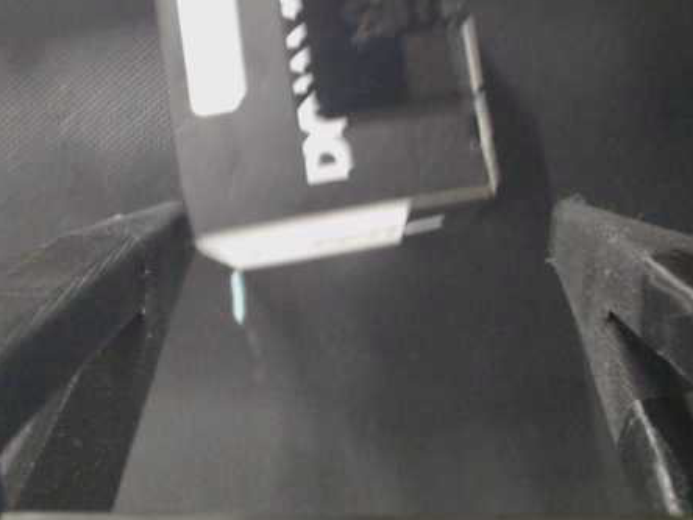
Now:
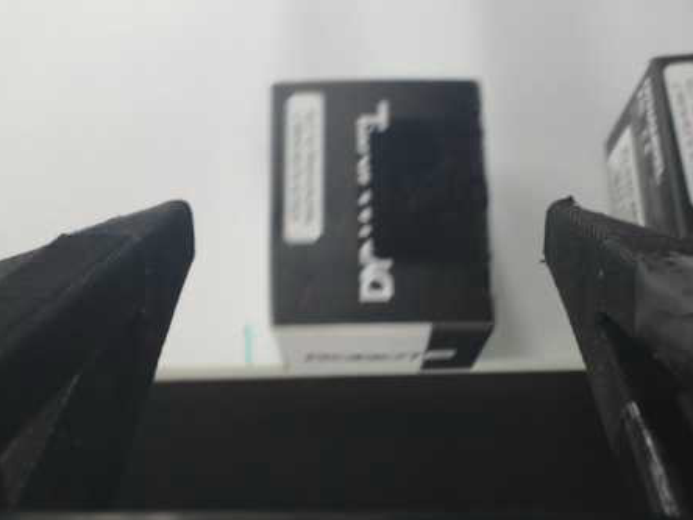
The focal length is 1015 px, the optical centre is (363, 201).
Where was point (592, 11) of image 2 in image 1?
out of view
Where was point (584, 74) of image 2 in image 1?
out of view
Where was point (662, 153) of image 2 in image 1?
out of view
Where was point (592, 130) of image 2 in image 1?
out of view
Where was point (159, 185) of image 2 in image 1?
out of view
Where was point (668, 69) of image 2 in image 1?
out of view
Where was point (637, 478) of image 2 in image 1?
on the gripper
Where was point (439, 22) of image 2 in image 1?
out of view
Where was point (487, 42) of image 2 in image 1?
out of view
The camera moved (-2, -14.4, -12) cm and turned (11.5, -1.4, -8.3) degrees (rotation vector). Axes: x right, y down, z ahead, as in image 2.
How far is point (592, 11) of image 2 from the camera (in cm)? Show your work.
Match in image 1: out of view, so can't triangulate
Depth by eye: about 30.4 cm
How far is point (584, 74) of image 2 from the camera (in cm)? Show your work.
Match in image 1: out of view, so can't triangulate
Depth by eye: about 29.7 cm
